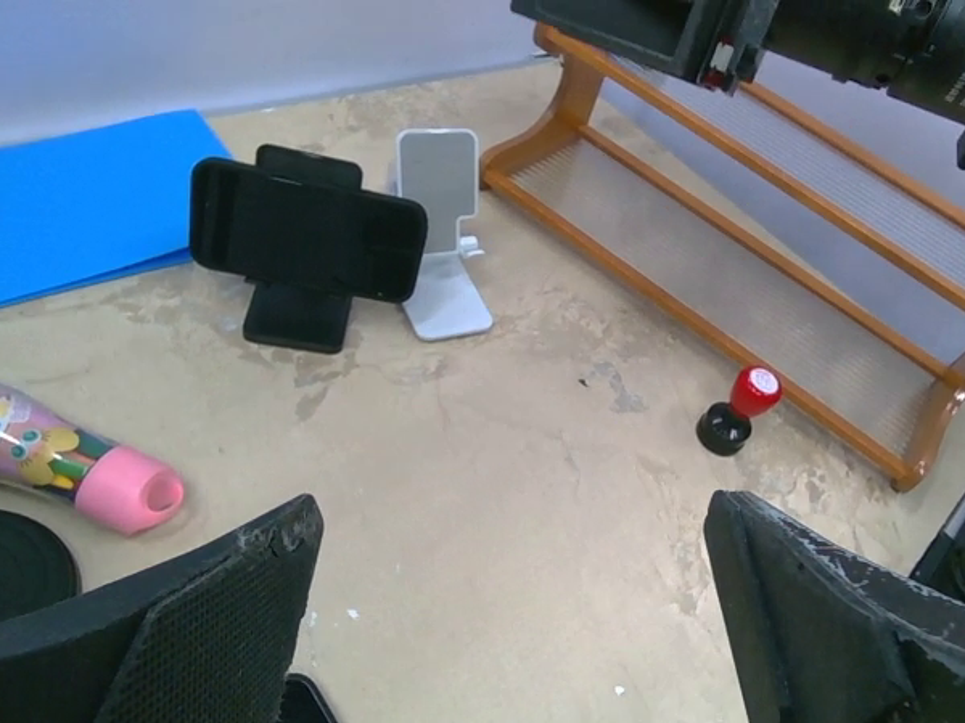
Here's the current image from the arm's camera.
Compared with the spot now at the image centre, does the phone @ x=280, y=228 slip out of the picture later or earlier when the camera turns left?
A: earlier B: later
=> B: later
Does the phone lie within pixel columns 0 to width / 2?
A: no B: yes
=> B: yes
